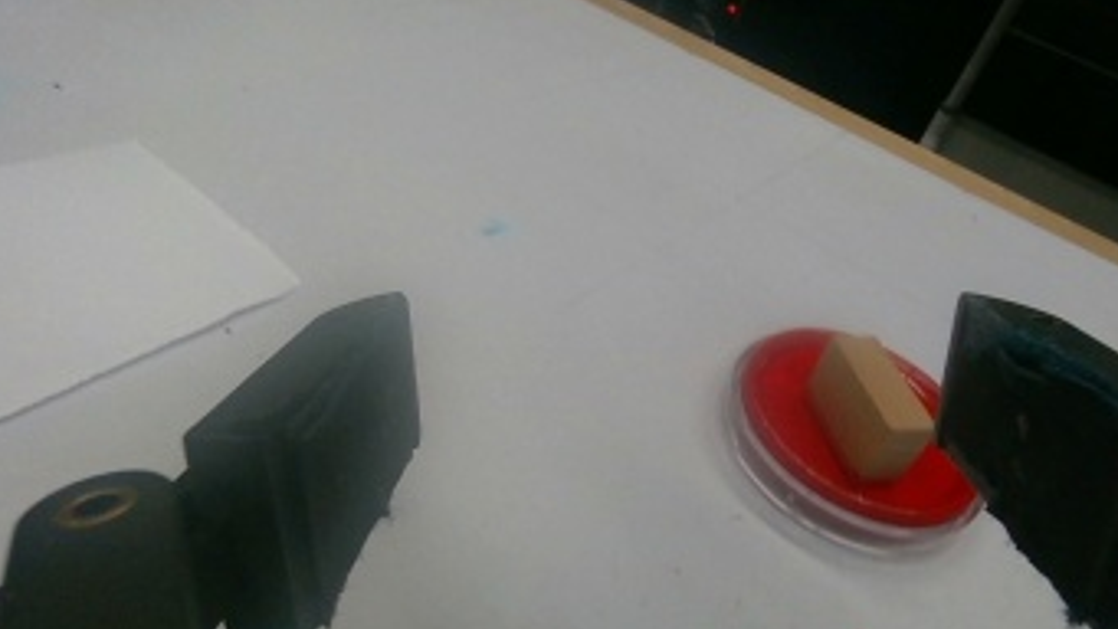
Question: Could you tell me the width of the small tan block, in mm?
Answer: 26 millimeters.

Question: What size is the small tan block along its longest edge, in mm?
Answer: 37 millimeters.

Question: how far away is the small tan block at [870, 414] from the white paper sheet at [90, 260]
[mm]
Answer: 223 millimeters.

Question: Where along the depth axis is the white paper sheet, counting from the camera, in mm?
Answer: 204 millimeters.

